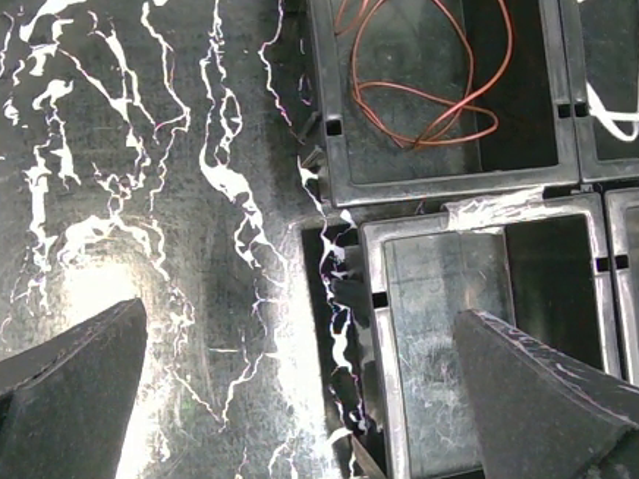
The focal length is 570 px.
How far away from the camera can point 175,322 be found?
12.27 inches

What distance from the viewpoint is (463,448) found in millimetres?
338

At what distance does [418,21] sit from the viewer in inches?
13.27

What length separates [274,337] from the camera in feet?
1.05

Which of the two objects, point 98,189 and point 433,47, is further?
point 433,47

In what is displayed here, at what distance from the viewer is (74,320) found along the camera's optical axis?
0.30 metres

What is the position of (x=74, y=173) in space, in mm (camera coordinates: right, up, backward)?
(-132, 35, -304)

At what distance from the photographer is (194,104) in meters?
0.32

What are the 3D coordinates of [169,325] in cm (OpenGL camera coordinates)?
(-8.2, -4.7, -31.1)

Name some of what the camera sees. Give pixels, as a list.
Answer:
- brown cable (419, 35)

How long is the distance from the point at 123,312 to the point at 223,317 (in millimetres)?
190

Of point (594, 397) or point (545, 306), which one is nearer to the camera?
point (594, 397)

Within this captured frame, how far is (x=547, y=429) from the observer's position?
98mm

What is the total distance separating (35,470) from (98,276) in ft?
0.77

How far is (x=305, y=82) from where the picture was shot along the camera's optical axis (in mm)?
328

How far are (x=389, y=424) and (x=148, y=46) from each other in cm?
23.4

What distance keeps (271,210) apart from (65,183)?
0.11 m
